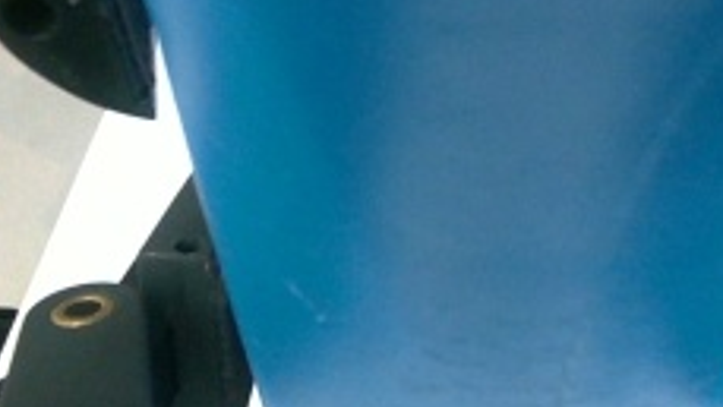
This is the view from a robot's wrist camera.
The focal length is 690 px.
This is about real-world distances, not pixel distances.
**Quick check: how far is point 140,228 from point 355,36? No need to be exact.**
roughly 13 in

**how far away is point 115,209 from the camera in this shot
No need to be exact.**
roughly 14 in

**So how far away from us is point 348,140 in this picture? No need to be exact.**
roughly 2 in

